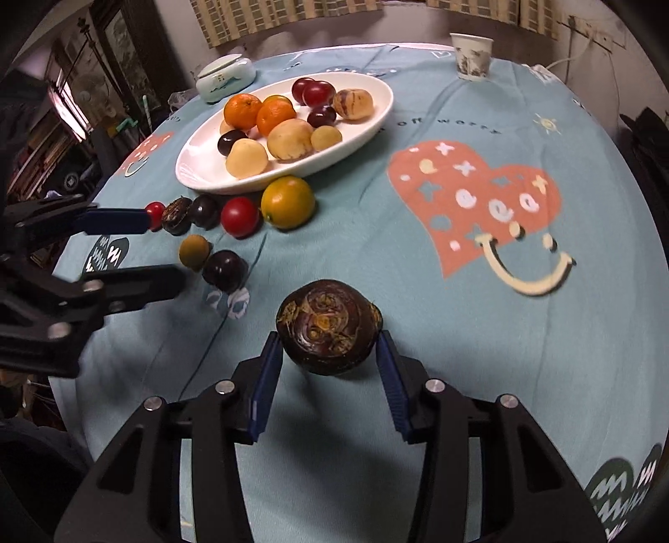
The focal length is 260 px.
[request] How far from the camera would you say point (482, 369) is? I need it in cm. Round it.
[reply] Point (482, 369) sits about 11 centimeters away.
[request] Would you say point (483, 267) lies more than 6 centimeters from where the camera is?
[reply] Yep
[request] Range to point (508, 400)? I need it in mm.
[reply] That's 61 millimeters.
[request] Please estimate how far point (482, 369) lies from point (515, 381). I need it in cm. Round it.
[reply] Best guess: 2 centimeters.
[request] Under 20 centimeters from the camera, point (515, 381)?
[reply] Yep
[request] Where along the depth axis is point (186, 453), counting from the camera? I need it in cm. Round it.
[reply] I'd estimate 12 centimeters.
